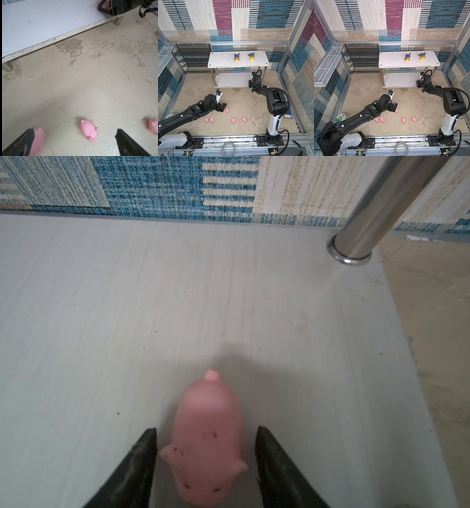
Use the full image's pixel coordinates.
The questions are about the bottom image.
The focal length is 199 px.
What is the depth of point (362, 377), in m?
0.11
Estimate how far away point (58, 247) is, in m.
0.16
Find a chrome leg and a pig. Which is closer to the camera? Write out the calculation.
Chrome leg: at (370, 216), depth ≈ 12.0 cm
Pig: at (207, 439), depth ≈ 7.8 cm
Compare the depths: 7.8 < 12.0
Answer: pig
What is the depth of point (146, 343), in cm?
12.4
